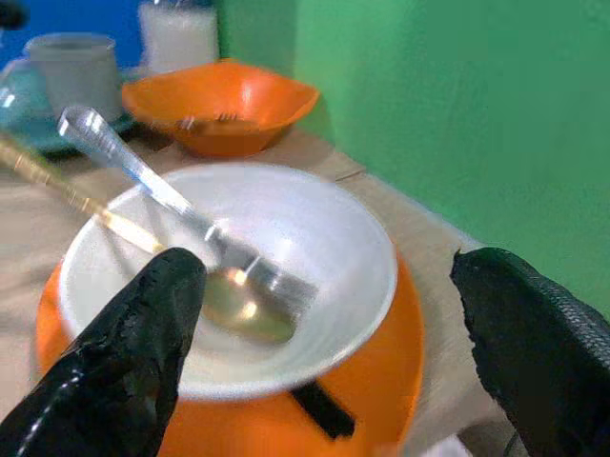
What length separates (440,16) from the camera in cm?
29.5

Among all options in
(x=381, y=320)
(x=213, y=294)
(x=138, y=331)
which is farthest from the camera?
(x=213, y=294)

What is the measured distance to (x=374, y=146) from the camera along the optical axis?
1.295 ft

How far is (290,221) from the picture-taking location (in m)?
0.266

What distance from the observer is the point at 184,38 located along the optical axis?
21.29 inches

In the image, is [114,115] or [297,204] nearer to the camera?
[297,204]

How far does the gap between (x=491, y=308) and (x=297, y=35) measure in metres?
0.420

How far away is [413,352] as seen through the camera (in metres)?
0.227

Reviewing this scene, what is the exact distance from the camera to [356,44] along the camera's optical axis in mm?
370

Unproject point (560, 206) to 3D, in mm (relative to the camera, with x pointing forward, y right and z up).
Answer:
(270, 181, 15)

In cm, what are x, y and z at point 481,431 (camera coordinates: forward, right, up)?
(21.2, 9.8, -11.2)

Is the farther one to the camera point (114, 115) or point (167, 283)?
point (114, 115)

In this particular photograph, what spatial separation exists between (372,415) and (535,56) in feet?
0.805

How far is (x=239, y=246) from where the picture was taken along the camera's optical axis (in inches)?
9.80

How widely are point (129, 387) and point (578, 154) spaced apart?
0.290 meters

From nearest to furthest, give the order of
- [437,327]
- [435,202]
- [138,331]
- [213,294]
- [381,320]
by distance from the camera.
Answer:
1. [138,331]
2. [381,320]
3. [213,294]
4. [437,327]
5. [435,202]

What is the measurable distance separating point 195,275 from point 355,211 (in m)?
0.156

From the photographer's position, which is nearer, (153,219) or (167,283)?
(167,283)

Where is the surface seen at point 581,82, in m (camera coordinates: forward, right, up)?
(0.237, 0.172, 0.089)

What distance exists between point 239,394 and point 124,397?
90mm

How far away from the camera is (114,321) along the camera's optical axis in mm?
66

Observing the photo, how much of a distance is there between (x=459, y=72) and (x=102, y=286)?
0.938 feet

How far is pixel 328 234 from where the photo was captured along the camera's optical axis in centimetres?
25.2
